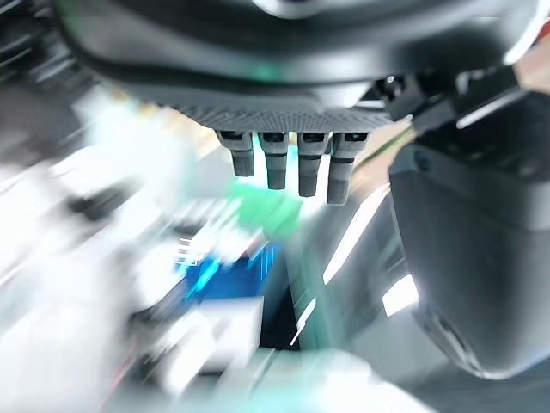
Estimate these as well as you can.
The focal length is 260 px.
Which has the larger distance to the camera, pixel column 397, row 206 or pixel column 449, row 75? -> Pixel column 397, row 206
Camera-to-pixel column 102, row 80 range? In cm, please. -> 5.3 centimeters
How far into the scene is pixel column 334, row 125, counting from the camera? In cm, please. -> 7.6 centimeters
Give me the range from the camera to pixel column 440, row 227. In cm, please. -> 6.1 centimeters
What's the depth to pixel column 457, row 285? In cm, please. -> 6.4 centimeters
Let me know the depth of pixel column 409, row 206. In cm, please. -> 6.7 centimeters
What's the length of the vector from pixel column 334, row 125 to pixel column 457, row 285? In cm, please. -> 5.3 centimeters
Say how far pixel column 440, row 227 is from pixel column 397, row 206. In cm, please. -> 1.3 centimeters
